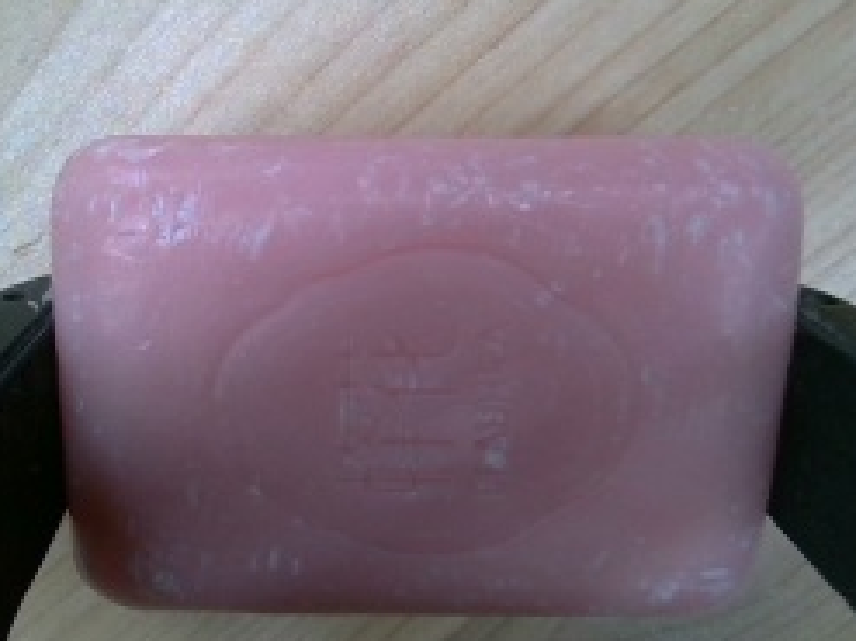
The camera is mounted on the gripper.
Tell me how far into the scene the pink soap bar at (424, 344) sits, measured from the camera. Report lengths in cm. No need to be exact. It's roughly 7cm from the lens.
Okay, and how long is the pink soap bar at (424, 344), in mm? Somewhere around 68mm.
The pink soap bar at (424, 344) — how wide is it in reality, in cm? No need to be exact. Approximately 5cm.
